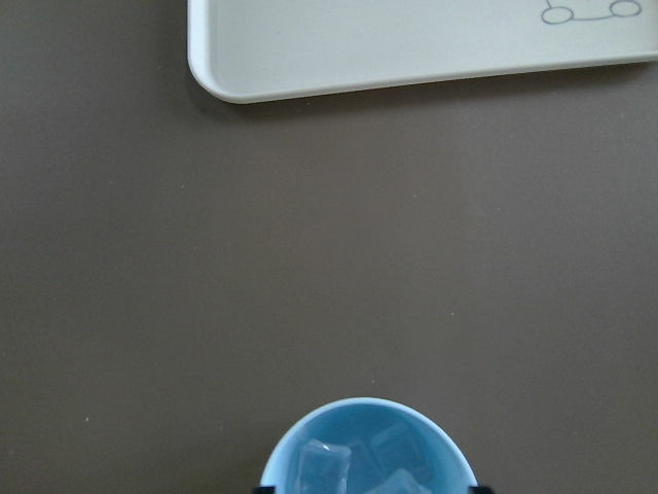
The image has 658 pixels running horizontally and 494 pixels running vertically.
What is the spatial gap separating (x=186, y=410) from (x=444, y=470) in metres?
0.135

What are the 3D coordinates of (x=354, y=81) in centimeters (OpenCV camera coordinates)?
(1.4, -9.8, 28.5)

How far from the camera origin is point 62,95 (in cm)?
30.4

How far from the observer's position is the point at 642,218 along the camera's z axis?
25.9cm

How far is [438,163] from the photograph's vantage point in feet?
0.903

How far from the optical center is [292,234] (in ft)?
0.892

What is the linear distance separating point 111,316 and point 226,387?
0.078 m

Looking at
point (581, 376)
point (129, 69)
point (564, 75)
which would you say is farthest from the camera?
point (129, 69)

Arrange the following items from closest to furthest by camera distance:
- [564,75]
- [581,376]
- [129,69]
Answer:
[581,376], [564,75], [129,69]

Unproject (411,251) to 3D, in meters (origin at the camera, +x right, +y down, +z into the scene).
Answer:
(0.045, 0.003, 0.264)

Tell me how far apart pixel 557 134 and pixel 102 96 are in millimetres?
279

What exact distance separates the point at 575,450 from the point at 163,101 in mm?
303

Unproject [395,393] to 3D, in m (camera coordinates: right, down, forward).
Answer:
(0.034, 0.077, 0.248)

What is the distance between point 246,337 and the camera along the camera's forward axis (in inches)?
10.24

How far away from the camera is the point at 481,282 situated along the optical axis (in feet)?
0.845

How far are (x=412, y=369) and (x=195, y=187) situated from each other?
0.531ft

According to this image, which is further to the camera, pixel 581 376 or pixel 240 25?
pixel 240 25

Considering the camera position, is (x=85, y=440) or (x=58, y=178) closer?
(x=85, y=440)

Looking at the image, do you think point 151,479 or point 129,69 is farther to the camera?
point 129,69

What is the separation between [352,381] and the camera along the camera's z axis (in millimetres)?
251

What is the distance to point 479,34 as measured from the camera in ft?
0.955

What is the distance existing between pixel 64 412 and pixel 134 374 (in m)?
0.043

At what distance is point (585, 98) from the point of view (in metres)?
0.278
